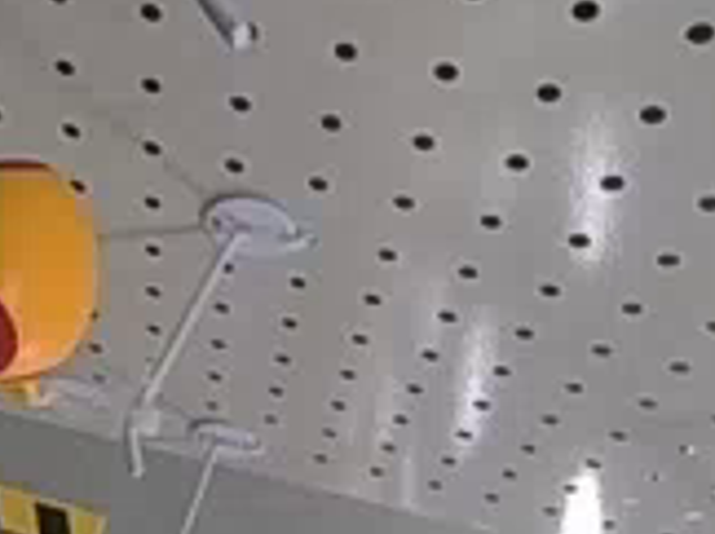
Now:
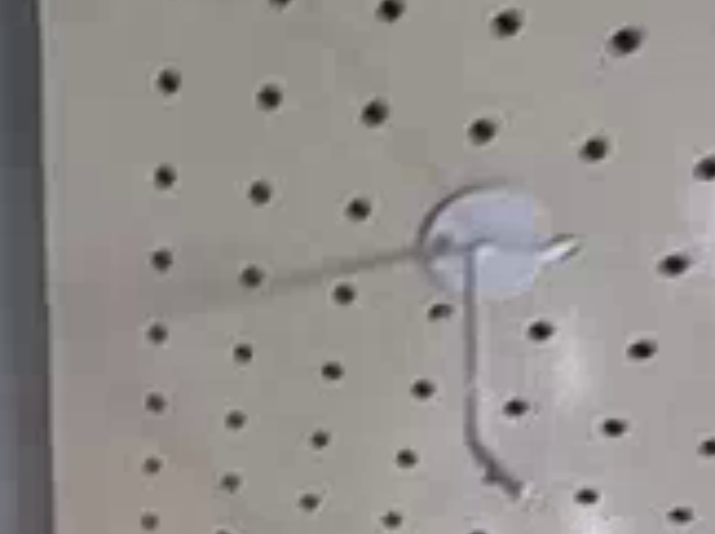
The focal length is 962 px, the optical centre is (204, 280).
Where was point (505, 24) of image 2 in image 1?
out of view
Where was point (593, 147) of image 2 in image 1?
out of view
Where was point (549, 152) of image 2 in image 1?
out of view
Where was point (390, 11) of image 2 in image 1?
out of view
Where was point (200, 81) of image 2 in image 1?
out of view
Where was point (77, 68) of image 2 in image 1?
out of view
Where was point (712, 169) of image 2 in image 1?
out of view
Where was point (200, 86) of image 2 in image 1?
out of view
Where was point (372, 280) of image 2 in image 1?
out of view
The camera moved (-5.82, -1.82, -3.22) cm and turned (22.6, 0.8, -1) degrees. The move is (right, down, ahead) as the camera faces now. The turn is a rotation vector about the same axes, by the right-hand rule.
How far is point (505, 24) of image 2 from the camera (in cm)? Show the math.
In image 1: out of view, so can't triangulate
Estimated depth ≈ 24.2 cm
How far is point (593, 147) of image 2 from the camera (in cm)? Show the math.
In image 1: out of view, so can't triangulate
Estimated depth ≈ 25.2 cm
